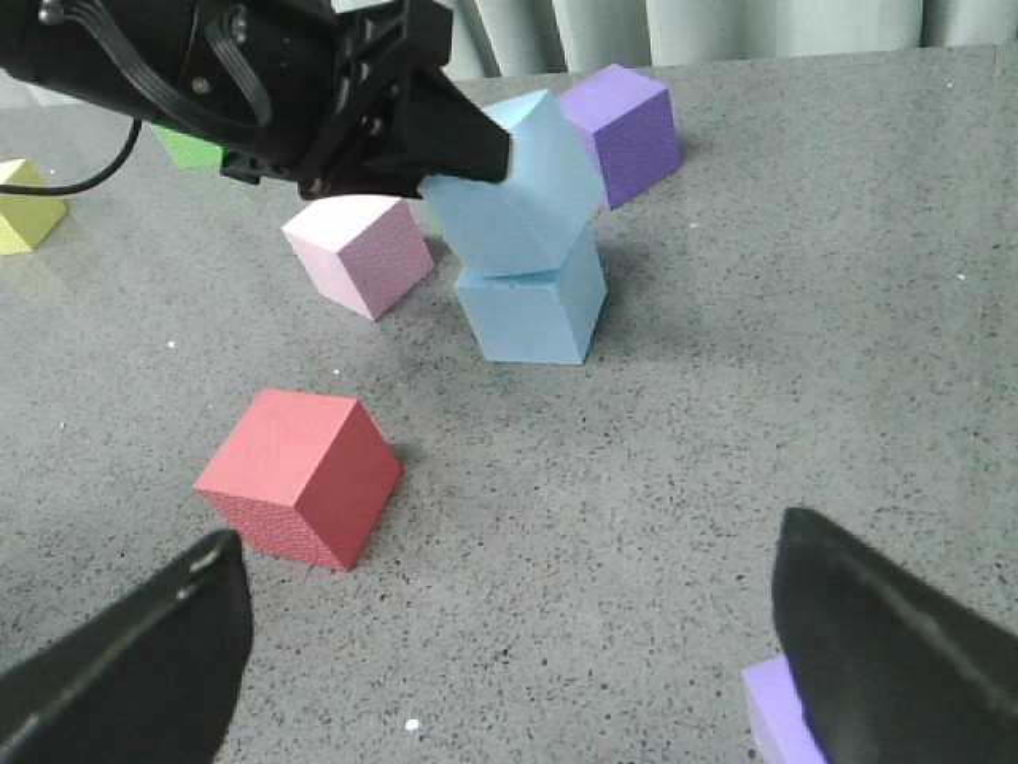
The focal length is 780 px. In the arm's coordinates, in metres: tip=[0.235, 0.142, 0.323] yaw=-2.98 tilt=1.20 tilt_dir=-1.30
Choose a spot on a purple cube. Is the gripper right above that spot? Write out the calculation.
Purple cube: pixel (621, 115)
Where the gripper would land: below the picture
Offset right in the picture ≈ 0.032 m
Offset up in the picture ≈ 0.396 m
Picture right, in the arm's axes = (cos(yaw), sin(yaw)) = (cos(-2.98), sin(-2.98)) = (-0.987, -0.161)
Picture up, in the arm's axes = (-sin(yaw), cos(yaw)) = (0.161, -0.987)
Move = offset right × picture right + offset up × picture up = 0.032 × (-0.987, -0.161) + 0.396 × (0.161, -0.987) = (0.032, -0.396) m
Goal = tip + move = (0.235, 0.142) + (0.032, -0.396) = (0.267, -0.254) m
Length of the move = √(0.032² + (-0.396)²) = 0.397 m
Lined up (within 0.02 m)? 0.397 ≥ 0.02, so no
